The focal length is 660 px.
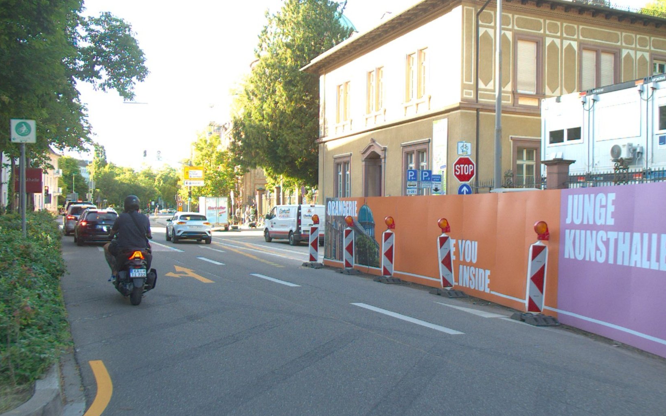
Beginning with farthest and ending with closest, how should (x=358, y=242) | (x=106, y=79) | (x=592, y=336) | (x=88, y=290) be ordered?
1. (x=106, y=79)
2. (x=358, y=242)
3. (x=88, y=290)
4. (x=592, y=336)

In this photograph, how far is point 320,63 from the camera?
40209mm

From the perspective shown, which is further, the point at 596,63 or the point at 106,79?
the point at 596,63

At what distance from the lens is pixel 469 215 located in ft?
43.4

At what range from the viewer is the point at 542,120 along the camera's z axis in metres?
24.5

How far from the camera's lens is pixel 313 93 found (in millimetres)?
43862

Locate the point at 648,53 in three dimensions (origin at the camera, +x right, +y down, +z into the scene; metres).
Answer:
(15.07, -7.03, 30.78)

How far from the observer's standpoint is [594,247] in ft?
29.9

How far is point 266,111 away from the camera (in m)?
41.7

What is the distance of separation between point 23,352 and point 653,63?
32.2m

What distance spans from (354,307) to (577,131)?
17.6 meters

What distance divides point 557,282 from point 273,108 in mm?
33383

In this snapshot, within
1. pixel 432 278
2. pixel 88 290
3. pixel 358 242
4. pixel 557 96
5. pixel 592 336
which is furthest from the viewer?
pixel 557 96

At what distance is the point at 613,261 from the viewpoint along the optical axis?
8.62 metres

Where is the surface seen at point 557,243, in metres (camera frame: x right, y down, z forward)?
(3.48, 0.52, 10.05)

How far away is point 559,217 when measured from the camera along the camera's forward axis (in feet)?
32.8

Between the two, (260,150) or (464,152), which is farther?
(260,150)

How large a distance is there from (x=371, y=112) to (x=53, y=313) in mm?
29040

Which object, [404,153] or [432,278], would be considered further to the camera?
[404,153]

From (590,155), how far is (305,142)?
23.1m

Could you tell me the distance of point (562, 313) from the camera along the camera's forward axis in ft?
32.4

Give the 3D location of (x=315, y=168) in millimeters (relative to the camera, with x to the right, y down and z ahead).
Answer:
(-1172, -2548, 44446)

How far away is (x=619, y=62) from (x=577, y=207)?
23.6m
